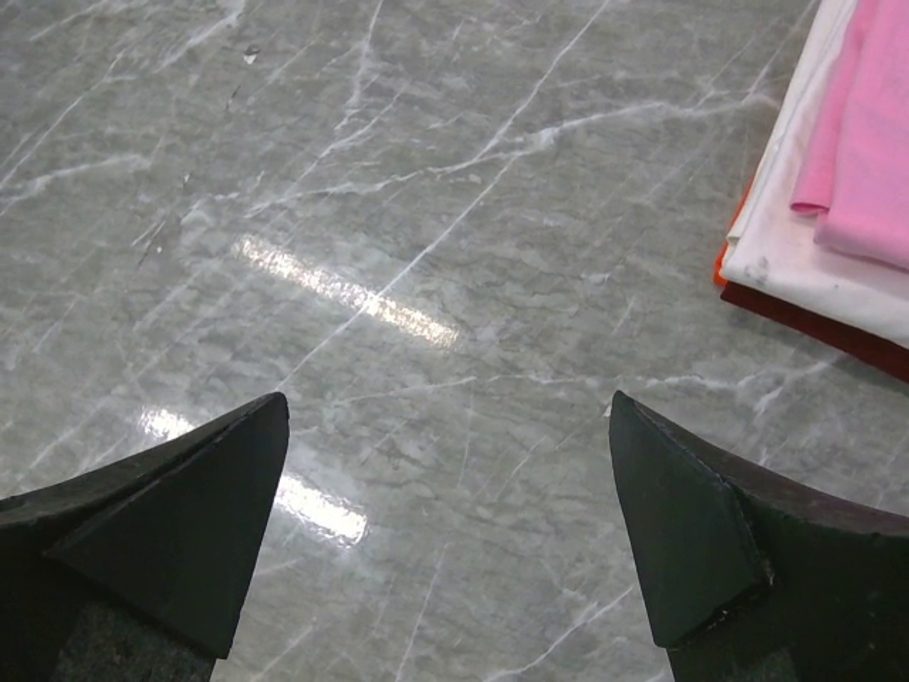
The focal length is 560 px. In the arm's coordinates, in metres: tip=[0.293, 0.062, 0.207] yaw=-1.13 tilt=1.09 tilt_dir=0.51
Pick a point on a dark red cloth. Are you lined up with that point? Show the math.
Dark red cloth: at (882, 354)
Going straight down, the gripper lands at: (504, 435)
Error right in the picture ≈ 0.209 m
Error up in the picture ≈ 0.042 m
Picture right, in the arm's axes = (cos(yaw), sin(yaw)) = (cos(-1.13), sin(-1.13)) = (0.427, -0.904)
Picture up, in the arm's axes = (-sin(yaw), cos(yaw)) = (0.904, 0.427)
Move = error right · picture right + error up · picture up = 0.209 · (0.427, -0.904) + 0.042 · (0.904, 0.427) = (0.127, -0.171) m
Goal = tip + move = (0.293, 0.062) + (0.127, -0.171) = (0.420, -0.109) m
Distance to move = √(0.127² + (-0.171)²) = 0.213 m
Lined up (within 0.02 m)? 0.213 ≥ 0.02, so no
